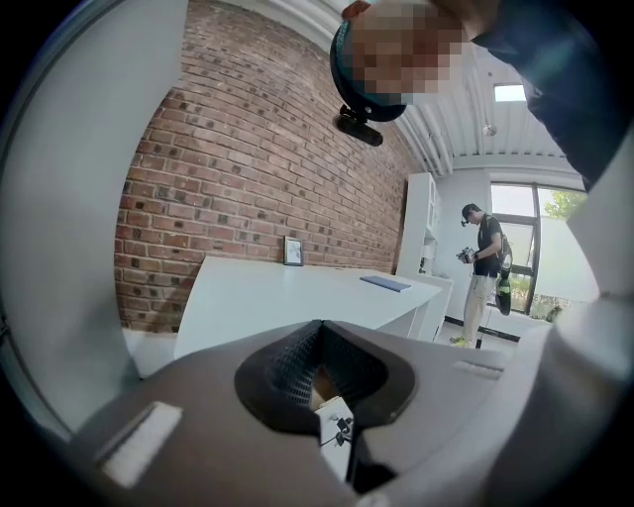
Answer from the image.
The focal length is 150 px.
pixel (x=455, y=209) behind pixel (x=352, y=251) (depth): 0.82 meters
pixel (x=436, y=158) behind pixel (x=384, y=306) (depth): 1.33 meters
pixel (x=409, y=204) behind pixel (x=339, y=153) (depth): 0.60 meters
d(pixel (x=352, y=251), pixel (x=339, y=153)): 0.70 meters
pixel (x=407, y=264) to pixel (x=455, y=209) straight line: 1.62 meters
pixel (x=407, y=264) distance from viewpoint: 1.46 meters
